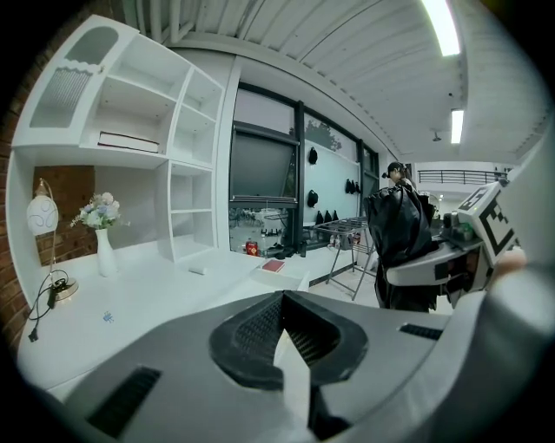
[request] Who's closer to the camera, the point at column 262, row 237 or the point at column 204, row 144?
(A) the point at column 204, row 144 (B) the point at column 262, row 237
[reply] (A)
[request] Please tell me the depth of the point at column 354, row 127 as seen from the camera.
(A) 1.3 feet (B) 2.9 feet (C) 6.3 feet (D) 13.8 feet
[reply] (C)
[request] Who is nearer to the camera, the point at column 320, row 217 or the point at column 315, row 257?
(A) the point at column 320, row 217 (B) the point at column 315, row 257
[reply] (B)
[request] Estimate depth: the point at column 244, row 203.
(A) 3.1 feet (B) 2.1 feet (C) 4.4 feet
[reply] (C)
[request] What's the camera's distance to the point at column 286, row 103?
(A) 4.9 feet (B) 10.3 feet (C) 2.3 feet
[reply] (A)
[request] What's the 3D distance the point at column 320, row 217 to the point at column 204, row 144?
(A) 3.3 feet (B) 5.7 feet (C) 10.0 feet (D) 1.9 feet
[reply] (B)
